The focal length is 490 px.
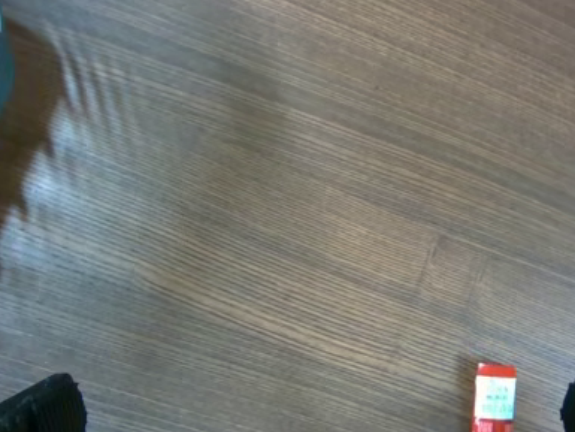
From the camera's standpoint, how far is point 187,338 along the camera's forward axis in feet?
0.939

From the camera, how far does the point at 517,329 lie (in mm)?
307

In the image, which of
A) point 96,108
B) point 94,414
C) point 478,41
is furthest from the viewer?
point 478,41

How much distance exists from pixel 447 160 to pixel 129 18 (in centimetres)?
22.3

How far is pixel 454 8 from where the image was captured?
1.112ft

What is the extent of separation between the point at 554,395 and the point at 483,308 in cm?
7.6

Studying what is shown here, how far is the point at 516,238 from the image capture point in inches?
12.47

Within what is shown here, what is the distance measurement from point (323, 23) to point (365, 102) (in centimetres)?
6.1

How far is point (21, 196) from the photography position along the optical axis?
289 mm

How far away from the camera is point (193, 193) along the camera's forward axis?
300mm

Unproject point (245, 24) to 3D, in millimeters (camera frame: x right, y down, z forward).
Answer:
(-26, -124, 320)

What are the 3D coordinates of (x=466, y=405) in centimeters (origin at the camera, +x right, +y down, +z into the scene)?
(11.4, 12.1, 29.6)

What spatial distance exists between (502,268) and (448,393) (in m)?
0.090

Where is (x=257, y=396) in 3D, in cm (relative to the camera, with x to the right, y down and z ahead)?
(-1.7, 10.7, 28.5)

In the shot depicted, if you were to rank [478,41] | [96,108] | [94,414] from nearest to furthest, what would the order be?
[94,414] → [96,108] → [478,41]

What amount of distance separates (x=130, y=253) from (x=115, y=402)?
0.084 m

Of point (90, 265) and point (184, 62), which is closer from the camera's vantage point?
point (90, 265)

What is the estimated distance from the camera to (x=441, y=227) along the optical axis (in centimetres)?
31.3

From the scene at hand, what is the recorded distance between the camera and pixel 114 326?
0.283 meters

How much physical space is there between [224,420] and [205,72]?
8.34 inches

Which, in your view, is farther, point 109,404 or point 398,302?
point 398,302

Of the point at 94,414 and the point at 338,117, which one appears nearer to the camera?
the point at 94,414

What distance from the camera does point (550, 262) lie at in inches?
12.47
